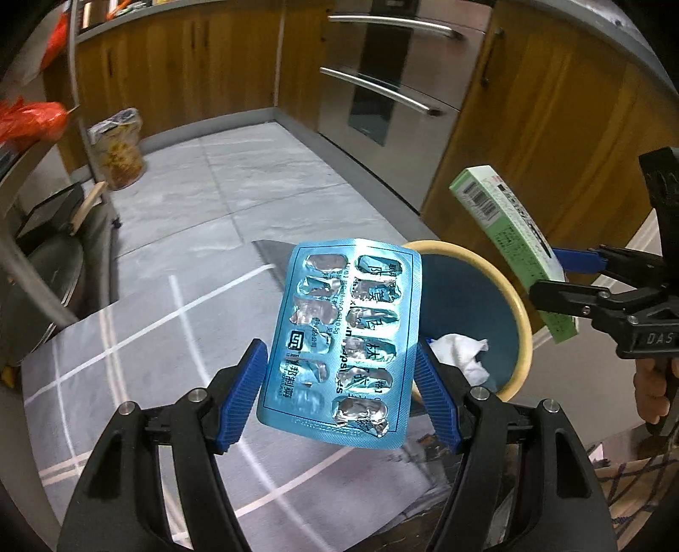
The trash bin located at column 520, row 314 and the emptied blue blister pack located at column 340, row 340 are 14.0 inches apart.
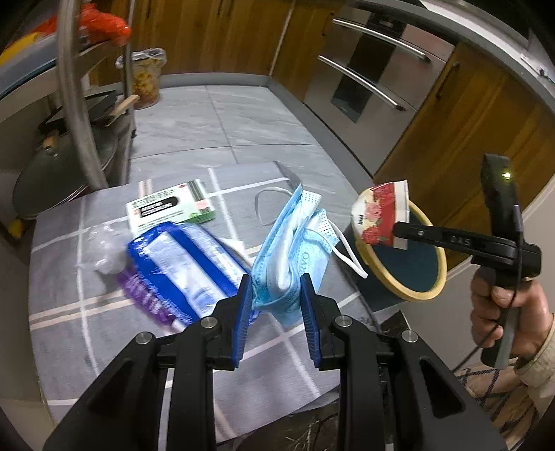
The point at column 172, row 153 and the face mask located at column 291, row 244 are 29.9 inches apart.
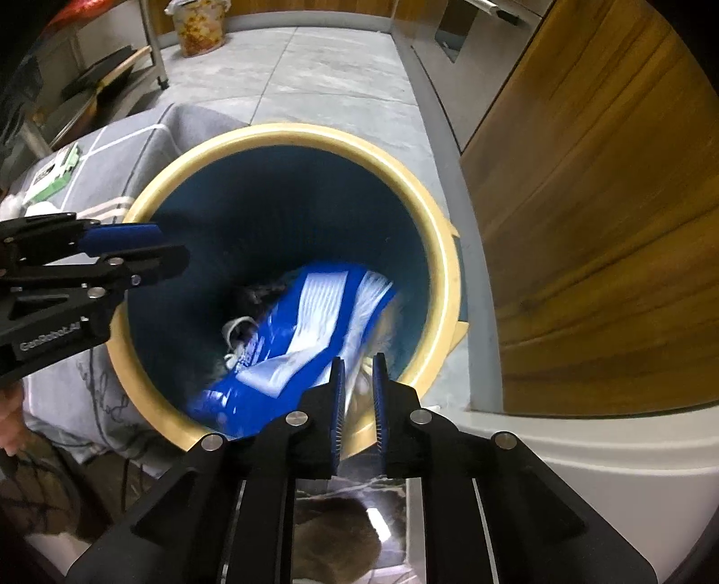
The round cream-rimmed blue bin located at column 191, row 156 and the point at column 545, row 347 are 15.7 inches apart.
